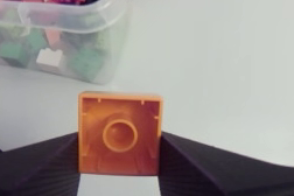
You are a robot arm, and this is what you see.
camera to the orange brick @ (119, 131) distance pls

Its depth is about 99 mm.

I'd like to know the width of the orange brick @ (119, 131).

Somewhere near 32 mm.

